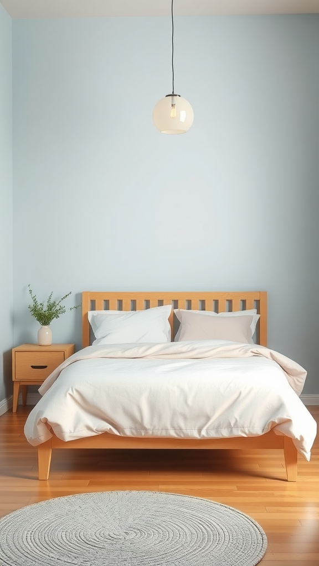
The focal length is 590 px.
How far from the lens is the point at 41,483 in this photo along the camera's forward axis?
116 inches

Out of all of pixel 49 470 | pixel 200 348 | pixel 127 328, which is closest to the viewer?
pixel 49 470

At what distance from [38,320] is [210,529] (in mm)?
2696

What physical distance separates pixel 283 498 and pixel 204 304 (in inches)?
87.9

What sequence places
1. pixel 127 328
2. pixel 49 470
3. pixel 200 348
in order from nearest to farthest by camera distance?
1. pixel 49 470
2. pixel 200 348
3. pixel 127 328

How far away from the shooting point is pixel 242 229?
483cm

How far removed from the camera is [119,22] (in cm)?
481

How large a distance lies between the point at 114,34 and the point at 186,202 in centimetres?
148

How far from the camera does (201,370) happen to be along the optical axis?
10.2ft

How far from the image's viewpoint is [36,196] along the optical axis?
489 cm

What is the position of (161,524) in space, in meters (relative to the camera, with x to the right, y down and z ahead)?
(0.01, 0.98, 2.41)

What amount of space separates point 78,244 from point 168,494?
8.46 feet

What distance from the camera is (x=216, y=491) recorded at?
2840 millimetres

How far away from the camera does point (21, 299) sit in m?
4.91

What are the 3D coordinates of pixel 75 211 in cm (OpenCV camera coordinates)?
(-69, -59, 487)

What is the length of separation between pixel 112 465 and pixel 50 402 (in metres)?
0.56

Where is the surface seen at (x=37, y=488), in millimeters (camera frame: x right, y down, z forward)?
(-589, 992, 2859)

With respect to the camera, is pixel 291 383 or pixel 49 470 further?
pixel 291 383

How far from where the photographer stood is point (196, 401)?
2.94 meters

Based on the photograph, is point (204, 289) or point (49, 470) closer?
point (49, 470)

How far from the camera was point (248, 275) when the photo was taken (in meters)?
4.84

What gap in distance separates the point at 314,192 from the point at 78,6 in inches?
93.1
